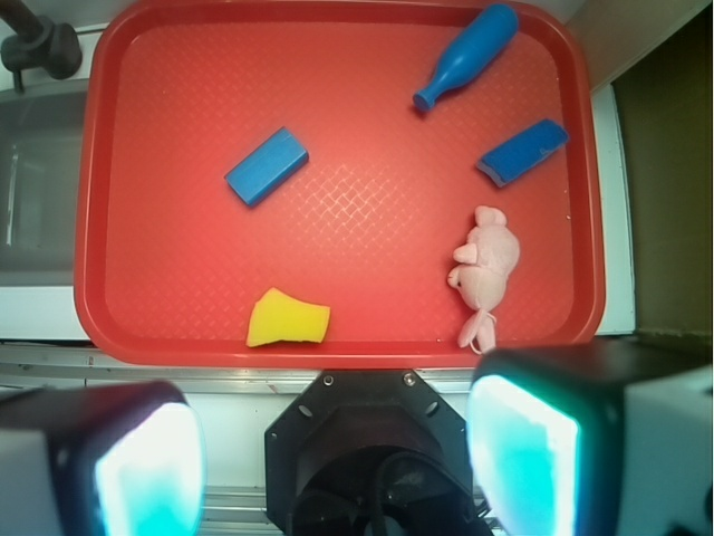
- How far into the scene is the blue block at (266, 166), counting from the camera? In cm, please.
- 28.5 centimeters
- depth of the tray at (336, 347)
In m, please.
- 0.279 meters
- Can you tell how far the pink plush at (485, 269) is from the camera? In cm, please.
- 26.1 centimeters
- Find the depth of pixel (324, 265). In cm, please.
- 29.2 centimeters
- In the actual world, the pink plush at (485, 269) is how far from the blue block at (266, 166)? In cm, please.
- 18.2 centimeters
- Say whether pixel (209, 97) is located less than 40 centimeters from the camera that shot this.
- yes
